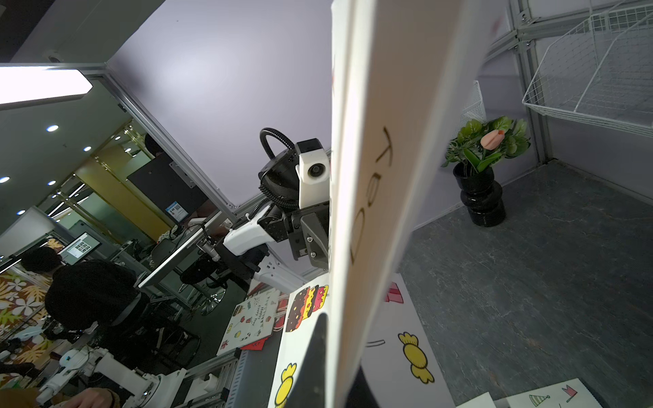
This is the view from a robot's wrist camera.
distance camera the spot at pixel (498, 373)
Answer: 43.7 centimetres
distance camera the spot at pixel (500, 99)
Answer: 67.8 centimetres
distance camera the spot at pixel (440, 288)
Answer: 62.1 centimetres
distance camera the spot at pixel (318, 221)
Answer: 27.3 centimetres
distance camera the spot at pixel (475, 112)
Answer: 54.4 centimetres
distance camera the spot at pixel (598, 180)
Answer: 59.3 centimetres
